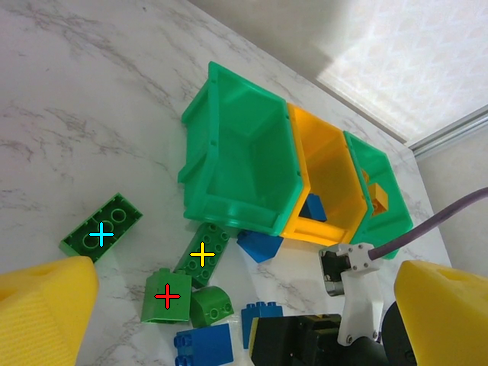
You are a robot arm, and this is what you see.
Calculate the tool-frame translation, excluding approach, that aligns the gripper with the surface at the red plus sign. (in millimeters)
67 mm left, 135 mm down
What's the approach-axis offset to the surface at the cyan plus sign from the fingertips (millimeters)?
127 mm
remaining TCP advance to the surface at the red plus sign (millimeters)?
101 mm
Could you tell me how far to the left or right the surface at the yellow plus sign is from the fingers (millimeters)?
44 mm left
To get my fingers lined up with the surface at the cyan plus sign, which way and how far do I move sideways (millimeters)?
123 mm left
